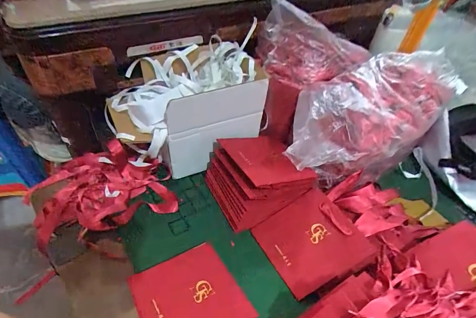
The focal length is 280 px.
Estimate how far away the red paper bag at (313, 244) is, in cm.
45.4
